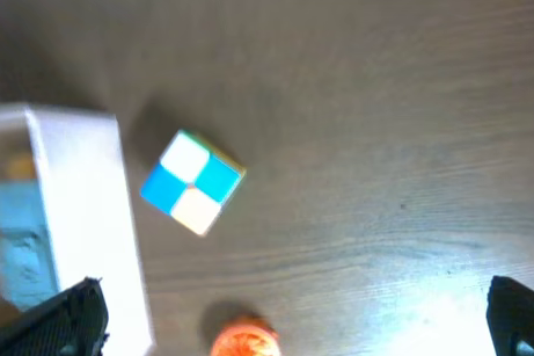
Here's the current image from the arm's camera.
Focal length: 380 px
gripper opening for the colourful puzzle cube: 51 mm
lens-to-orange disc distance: 285 mm
